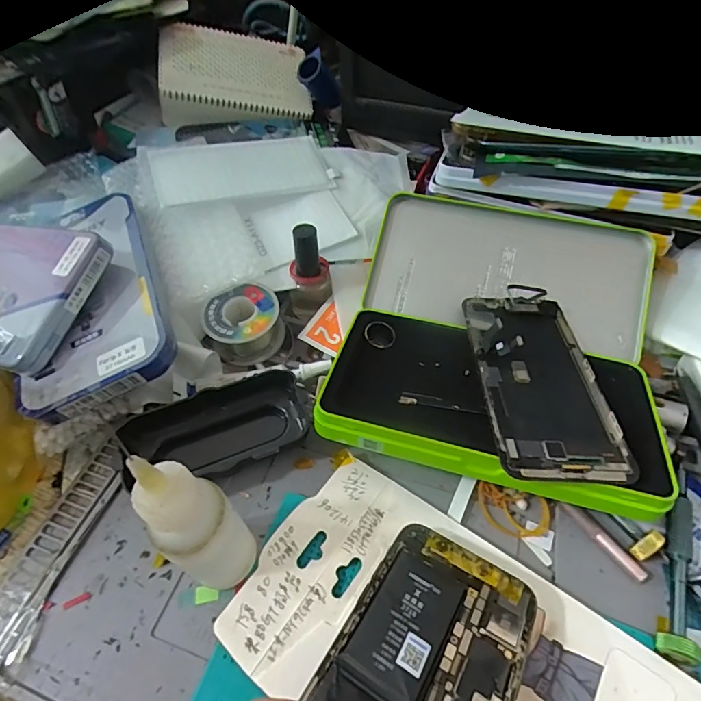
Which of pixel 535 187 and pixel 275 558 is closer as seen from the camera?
pixel 275 558

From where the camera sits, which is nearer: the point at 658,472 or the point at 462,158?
the point at 658,472

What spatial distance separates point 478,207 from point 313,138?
0.182 m

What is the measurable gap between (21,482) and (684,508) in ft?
1.268

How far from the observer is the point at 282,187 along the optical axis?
0.375m

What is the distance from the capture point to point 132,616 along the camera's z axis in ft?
0.742

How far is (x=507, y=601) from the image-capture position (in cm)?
20.7

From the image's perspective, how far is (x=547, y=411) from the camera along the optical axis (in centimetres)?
24.7

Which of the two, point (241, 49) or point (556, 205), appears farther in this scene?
point (241, 49)

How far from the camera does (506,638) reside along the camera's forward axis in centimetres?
19.4

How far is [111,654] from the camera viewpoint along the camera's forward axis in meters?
0.218

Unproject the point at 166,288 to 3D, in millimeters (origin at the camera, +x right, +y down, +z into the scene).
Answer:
(-131, -44, 317)

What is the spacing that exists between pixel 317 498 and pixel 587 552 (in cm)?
15.2

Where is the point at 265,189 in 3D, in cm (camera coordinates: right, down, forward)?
(-7.1, -13.5, 37.2)

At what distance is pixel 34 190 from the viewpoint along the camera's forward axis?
419 millimetres

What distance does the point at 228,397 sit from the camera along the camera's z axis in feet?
0.946

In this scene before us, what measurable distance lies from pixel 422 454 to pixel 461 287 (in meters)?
0.143

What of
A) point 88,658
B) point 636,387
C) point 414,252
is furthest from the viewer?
point 414,252

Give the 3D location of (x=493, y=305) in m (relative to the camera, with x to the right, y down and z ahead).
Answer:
(0.100, -0.031, 0.313)

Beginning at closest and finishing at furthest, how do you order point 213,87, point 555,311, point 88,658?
point 88,658 → point 555,311 → point 213,87

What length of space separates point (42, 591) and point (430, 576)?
202 millimetres

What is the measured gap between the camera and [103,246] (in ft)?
0.964

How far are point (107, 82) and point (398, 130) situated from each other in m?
0.297
